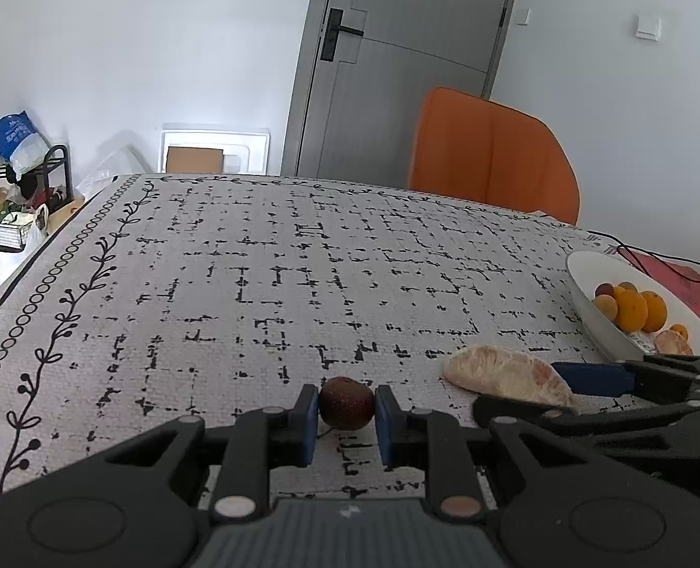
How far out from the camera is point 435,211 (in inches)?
17.45

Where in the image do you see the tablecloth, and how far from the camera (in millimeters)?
(260,288), 243 millimeters

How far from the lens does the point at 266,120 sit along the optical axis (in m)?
1.490

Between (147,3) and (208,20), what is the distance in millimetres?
286

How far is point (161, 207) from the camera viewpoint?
12.66 inches

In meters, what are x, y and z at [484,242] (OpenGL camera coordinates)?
(0.141, 0.045, -0.387)

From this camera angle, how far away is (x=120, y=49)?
1157mm

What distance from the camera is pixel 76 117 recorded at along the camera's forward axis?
124.6 centimetres

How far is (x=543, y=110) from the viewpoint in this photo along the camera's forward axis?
125.2 centimetres

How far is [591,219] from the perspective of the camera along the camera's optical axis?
3.484 feet

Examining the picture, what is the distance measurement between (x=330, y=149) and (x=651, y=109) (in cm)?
126.2

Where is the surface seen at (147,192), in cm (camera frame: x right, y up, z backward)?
(-20.4, 9.5, -34.5)

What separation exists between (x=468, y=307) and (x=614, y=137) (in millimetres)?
1110

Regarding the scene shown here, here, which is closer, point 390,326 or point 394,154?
point 390,326

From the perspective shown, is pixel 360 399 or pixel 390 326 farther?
pixel 390 326

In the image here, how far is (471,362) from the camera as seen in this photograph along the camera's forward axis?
20.2cm

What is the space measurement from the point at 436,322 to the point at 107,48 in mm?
1707

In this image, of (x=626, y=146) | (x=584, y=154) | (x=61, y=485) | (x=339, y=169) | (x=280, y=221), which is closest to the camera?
(x=61, y=485)
